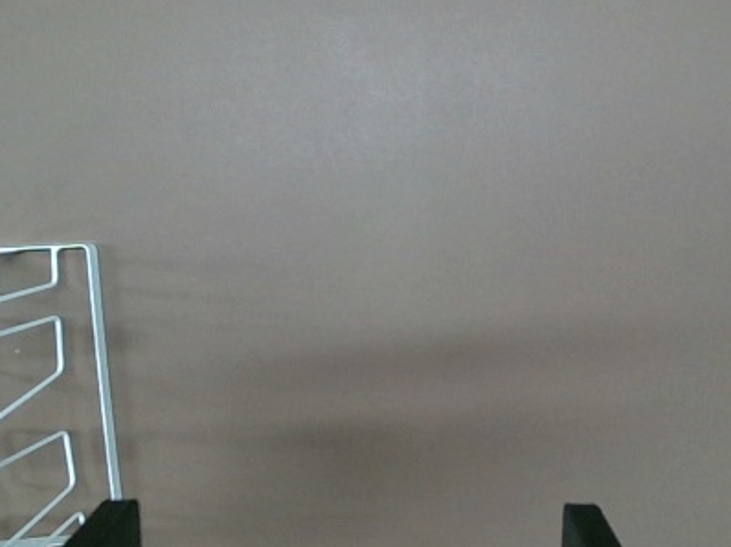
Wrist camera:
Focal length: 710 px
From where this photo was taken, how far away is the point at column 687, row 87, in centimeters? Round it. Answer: About 51 cm.
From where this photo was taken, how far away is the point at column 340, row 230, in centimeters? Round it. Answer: About 53 cm.
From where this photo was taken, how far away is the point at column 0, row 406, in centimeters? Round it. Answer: About 56 cm.
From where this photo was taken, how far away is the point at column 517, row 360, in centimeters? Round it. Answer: About 54 cm.
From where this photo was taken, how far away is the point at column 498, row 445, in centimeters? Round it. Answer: About 55 cm.
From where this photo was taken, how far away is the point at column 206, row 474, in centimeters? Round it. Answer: About 56 cm.
